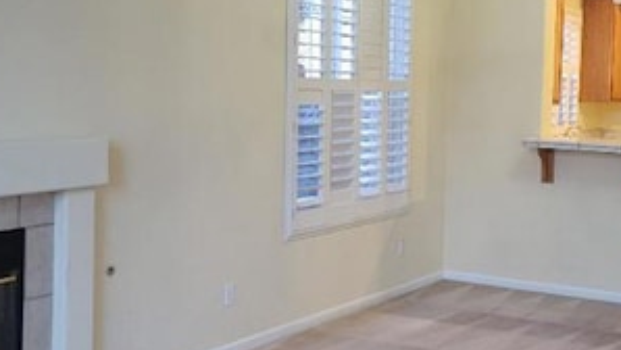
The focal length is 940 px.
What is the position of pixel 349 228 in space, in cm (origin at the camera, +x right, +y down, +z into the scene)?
(25, 34, 597)

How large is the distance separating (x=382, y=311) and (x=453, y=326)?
1.79 ft

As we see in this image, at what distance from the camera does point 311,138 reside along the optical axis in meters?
5.55

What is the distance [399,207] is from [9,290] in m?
3.05

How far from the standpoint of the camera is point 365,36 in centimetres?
589

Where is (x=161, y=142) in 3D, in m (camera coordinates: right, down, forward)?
(-0.70, -0.16, 4.62)

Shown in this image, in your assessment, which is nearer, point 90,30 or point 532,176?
point 90,30

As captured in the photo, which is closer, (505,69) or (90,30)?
(90,30)

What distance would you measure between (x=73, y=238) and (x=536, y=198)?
12.0ft

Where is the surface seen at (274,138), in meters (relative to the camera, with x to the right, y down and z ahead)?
(-0.20, -0.20, 5.29)

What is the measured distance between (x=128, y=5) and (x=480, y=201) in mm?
3439

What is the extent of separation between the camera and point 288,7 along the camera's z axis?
528cm

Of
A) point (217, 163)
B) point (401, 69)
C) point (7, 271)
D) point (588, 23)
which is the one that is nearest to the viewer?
point (7, 271)

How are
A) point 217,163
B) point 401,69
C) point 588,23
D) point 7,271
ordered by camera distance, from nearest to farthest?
point 7,271 → point 217,163 → point 401,69 → point 588,23

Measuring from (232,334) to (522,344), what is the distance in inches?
65.0

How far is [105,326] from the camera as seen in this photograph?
14.6 ft

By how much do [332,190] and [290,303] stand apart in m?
0.73

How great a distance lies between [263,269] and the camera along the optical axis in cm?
532

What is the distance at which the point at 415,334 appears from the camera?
5596mm

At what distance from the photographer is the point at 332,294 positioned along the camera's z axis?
5890 millimetres

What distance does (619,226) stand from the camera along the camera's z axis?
20.8ft

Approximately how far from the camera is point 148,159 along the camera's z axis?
4.56 meters

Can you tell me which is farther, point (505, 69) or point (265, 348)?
point (505, 69)
